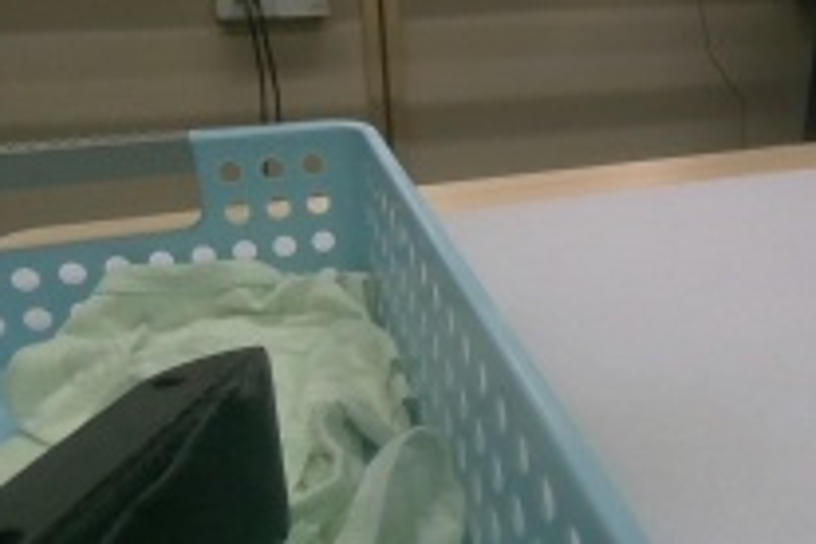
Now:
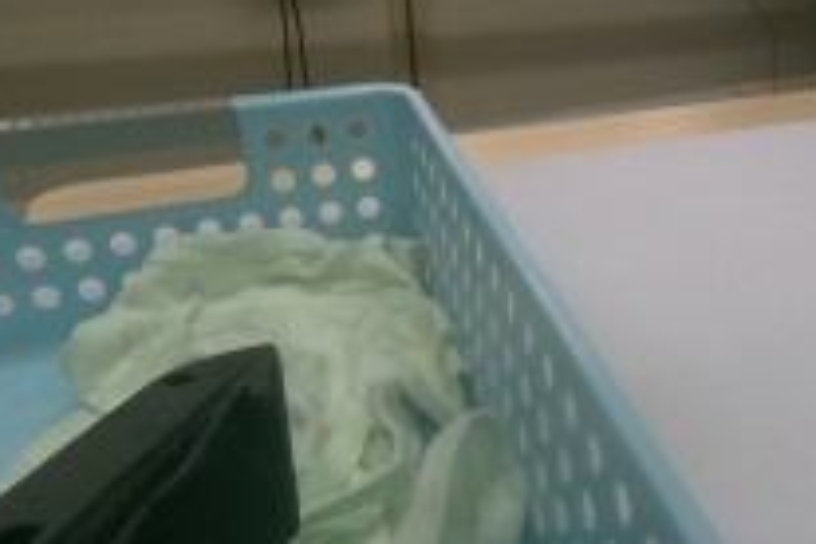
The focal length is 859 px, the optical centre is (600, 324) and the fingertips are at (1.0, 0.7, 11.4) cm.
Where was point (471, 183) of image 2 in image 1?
[423, 215]
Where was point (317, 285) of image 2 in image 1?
[268, 317]
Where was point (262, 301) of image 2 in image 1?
[211, 331]
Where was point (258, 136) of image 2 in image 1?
[212, 167]
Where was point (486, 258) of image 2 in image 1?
[431, 282]
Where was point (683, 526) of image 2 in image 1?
[602, 512]
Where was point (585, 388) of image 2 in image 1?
[517, 392]
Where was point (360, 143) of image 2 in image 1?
[316, 178]
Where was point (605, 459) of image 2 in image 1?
[531, 457]
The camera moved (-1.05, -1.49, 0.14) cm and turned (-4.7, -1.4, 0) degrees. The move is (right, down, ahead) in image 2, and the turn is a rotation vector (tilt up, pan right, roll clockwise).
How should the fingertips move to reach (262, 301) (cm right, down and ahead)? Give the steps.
In image 1: (211, 331)
Lens distortion: small
With the camera's turn undone = (211, 331) rotated by (4.7, 1.4, 0) degrees = (235, 261)
Shift in y = 261 - 301 = -40 px
Pixels from centre = 261 - 324 = -63 px
Depth = (focal length * move down - pixels from centre * move ahead) / shift = (859 * (-1.49) - (-63) * 0.14) / (-40) = (-1279.91 - (-8.82)) / (-40) = -1271.09 / (-40) = 31.8 cm
Right of the camera = (x - centre x) * depth / focal length = (262 - 600) * 31.8 / 859 = -12.5 cm
Down from the camera = (y - centre y) * depth / focal length = (301 - 324) * 31.8 / 859 = -0.9 cm
From the fingertips = (right, down, depth) - fingertips = (-12.5, -0.9, 31.8) - (1.0, 0.7, 11.4) = (-13.5, -1.6, 20.4) cm
Between the fingers? no
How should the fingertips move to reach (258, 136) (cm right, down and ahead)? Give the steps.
In image 1: (212, 167)
Lens distortion: small
With the camera's turn undone = (212, 167) rotated by (4.7, 1.4, 0) degrees = (230, 95)
Shift in y = 95 - 136 = -41 px
Pixels from centre = 95 - 324 = -229 px
Depth = (focal length * move down - pixels from centre * move ahead) / shift = (859 * (-1.49) - (-229) * 0.14) / (-41) = (-1279.91 - (-32.06)) / (-41) = -1247.85 / (-41) = 30.4 cm
Right of the camera = (x - centre x) * depth / focal length = (258 - 600) * 30.4 / 859 = -12.1 cm
Down from the camera = (y - centre y) * depth / focal length = (136 - 324) * 30.4 / 859 = -6.7 cm
From the fingertips = (right, down, depth) - fingertips = (-12.1, -6.7, 30.4) - (1.0, 0.7, 11.4) = (-13.1, -7.4, 19.0) cm
Between the fingers? no
